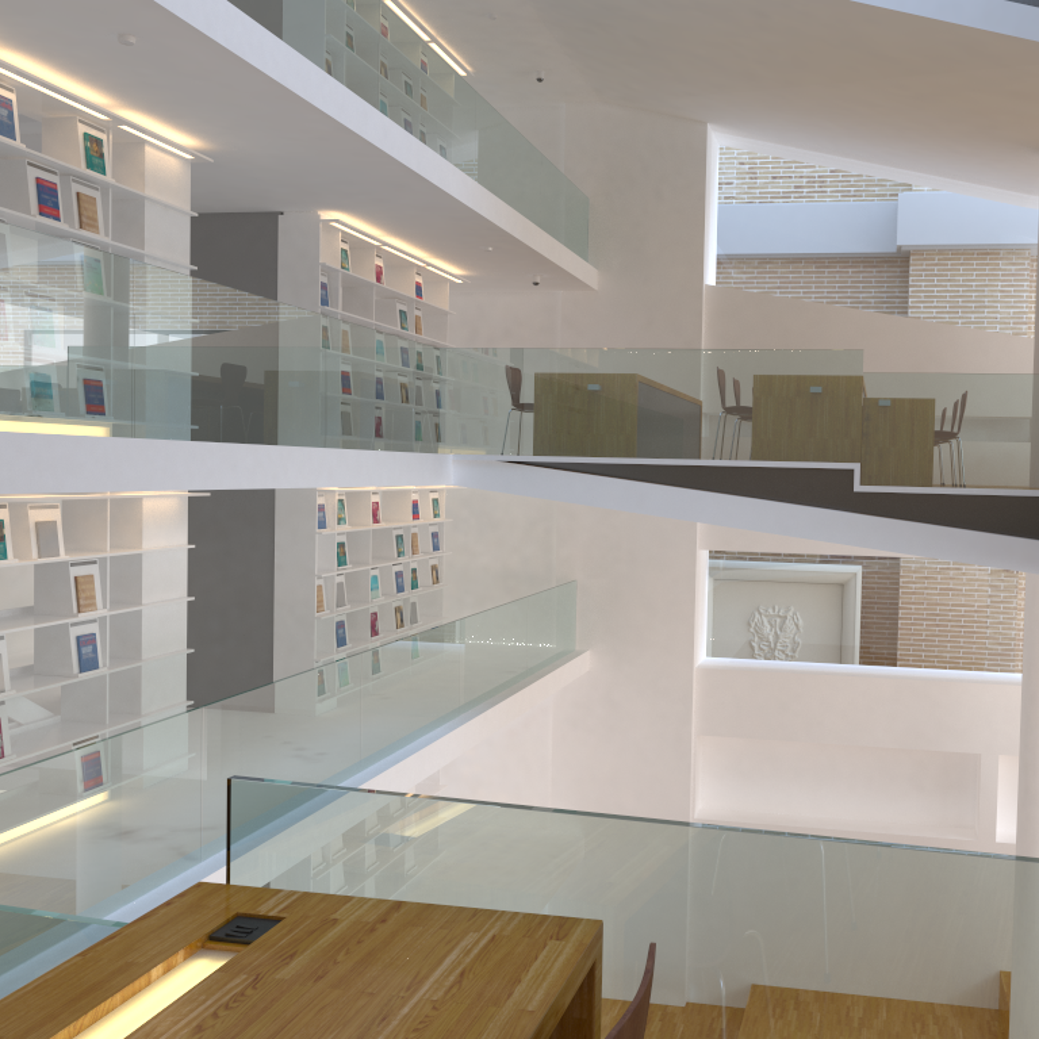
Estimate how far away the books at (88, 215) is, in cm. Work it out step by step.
Endpoints: (87, 193), (90, 231)
True size ≈ 20.7 cm
Size in pixels = √((90 − 87)² + (231 − 193)²) = 38 px
Focal length ≈ 1200 px
Depth = focal length × true size ÷ size in pixels = 1200 × 20.7 ÷ 38 = 653.7 cm
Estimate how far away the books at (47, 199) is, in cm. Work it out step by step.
Endpoints: (36, 176), (60, 221)
True size ≈ 26.0 cm
Size in pixels = √((60 − 36)² + (221 − 176)²) = 51 px
Depth = focal length × true size ÷ size in pixels = 1200 × 26.0 ÷ 51 = 611.8 cm
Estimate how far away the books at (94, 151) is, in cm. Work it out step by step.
Endpoints: (92, 133), (96, 172)
True size ≈ 21.5 cm
Size in pixels = √((96 − 92)² + (172 − 133)²) = 39 px
Depth = focal length × true size ÷ size in pixels = 1200 × 21.5 ÷ 39 = 661.5 cm
